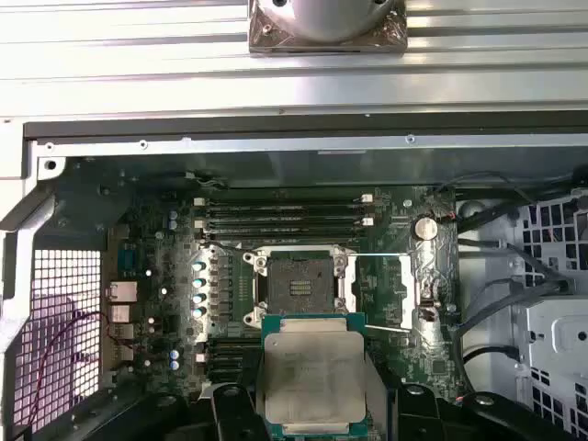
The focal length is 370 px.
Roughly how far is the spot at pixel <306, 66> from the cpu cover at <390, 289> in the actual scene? The distance is about 24cm.
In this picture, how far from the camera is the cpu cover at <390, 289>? 33cm or so.
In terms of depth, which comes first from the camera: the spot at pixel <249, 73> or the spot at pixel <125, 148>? It's the spot at pixel <125, 148>.
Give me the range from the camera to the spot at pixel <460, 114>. Roughly 19cm.
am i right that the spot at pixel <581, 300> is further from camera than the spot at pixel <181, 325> no
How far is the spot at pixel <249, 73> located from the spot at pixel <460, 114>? Somewhere around 25cm.
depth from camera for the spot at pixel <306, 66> It's roughly 37cm from the lens.
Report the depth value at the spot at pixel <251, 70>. Looks like 37cm.
